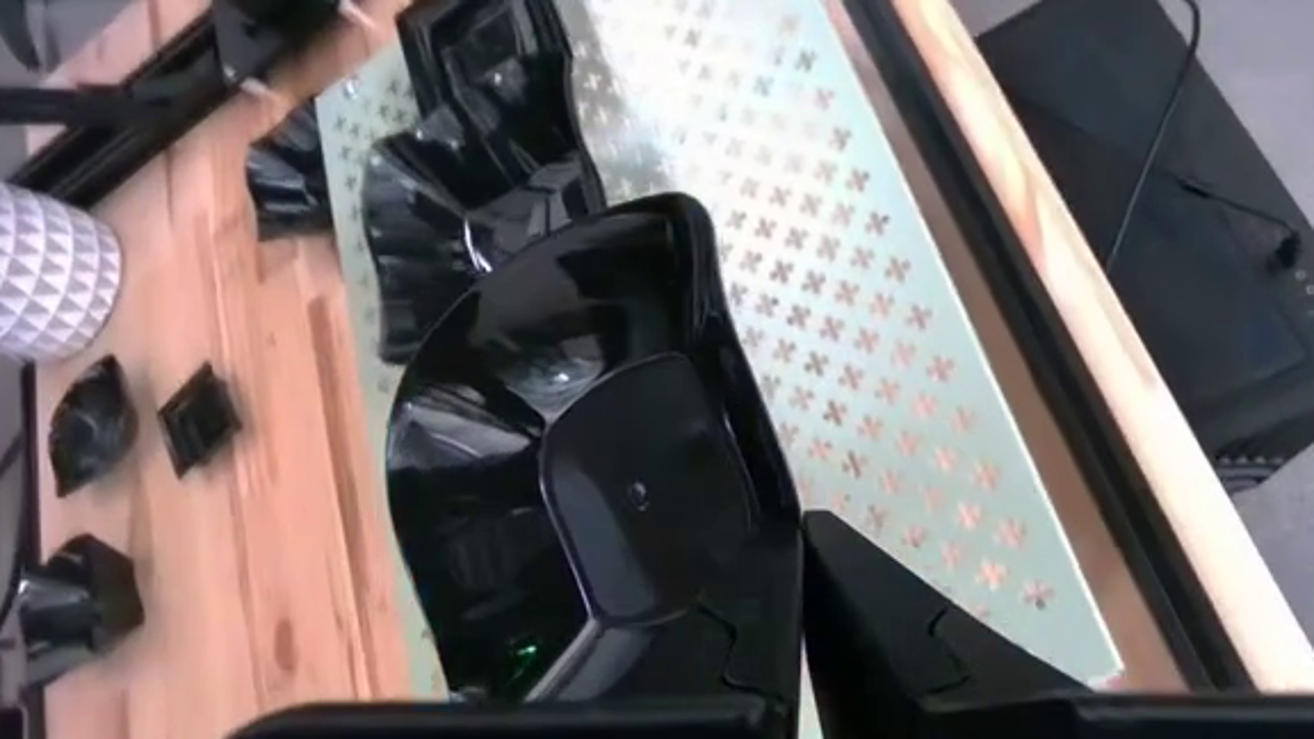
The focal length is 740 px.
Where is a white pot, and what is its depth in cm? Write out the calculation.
Position in the image: (55, 249)
Endpoints: (57, 201), (57, 359)
Size in pixels = 359 - 201 = 158 px
Real size ≈ 12.5 cm
Depth = focal length × real size / size in pixels = 740 × 12.5 / 158 = 58.5 cm
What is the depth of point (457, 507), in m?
0.13
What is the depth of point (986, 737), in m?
0.04
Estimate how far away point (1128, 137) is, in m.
0.65
